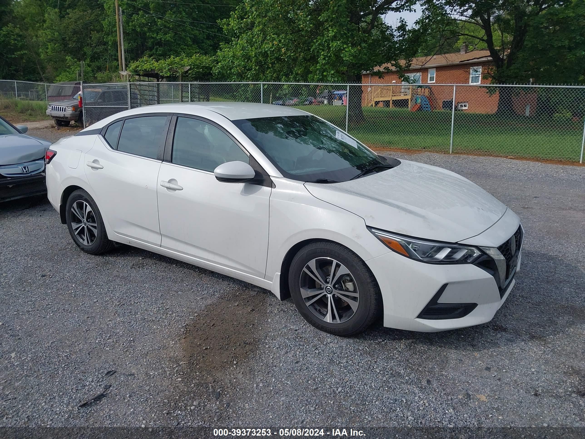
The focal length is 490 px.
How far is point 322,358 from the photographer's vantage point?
3.38m

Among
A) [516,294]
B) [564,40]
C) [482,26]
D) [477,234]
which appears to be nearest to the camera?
[477,234]

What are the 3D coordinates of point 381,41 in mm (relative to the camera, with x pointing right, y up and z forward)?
(3871, 7728, 21359)

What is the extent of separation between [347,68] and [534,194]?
12.3 metres

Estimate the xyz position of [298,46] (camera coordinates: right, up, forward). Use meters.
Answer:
(0.24, 6.95, 19.77)

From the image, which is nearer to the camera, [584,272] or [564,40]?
[584,272]

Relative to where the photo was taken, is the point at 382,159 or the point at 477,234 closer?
the point at 477,234

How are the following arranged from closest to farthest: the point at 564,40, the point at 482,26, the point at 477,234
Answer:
the point at 477,234, the point at 564,40, the point at 482,26

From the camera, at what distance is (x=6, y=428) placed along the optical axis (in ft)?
8.80

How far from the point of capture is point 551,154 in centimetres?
1349

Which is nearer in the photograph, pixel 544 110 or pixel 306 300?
pixel 306 300

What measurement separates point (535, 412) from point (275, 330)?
1.81m

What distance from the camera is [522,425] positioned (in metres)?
2.68

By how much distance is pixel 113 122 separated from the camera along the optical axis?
520 cm

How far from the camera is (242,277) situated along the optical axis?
4.09 m

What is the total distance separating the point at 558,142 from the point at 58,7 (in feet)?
204

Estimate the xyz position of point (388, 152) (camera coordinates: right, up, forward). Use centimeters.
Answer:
(284, 199, 1459)

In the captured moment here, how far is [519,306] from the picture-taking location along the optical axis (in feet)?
13.5

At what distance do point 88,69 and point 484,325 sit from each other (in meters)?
51.3

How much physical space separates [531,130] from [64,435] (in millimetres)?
18608

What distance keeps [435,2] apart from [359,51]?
5883mm

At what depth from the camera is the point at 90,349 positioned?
3.50 m

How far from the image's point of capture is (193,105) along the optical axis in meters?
4.75
